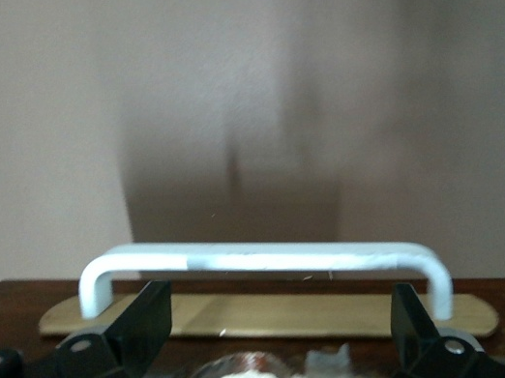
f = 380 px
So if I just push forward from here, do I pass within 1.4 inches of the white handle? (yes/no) no
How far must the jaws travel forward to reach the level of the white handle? ~0.3 inches
